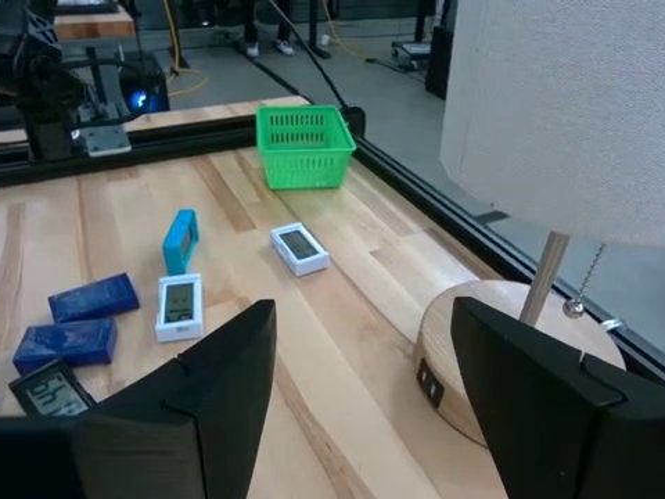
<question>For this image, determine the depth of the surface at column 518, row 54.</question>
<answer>Roughly 16.8cm</answer>
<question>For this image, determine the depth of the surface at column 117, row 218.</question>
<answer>Roughly 48.8cm</answer>
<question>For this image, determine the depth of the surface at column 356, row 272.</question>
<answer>Roughly 43.0cm</answer>
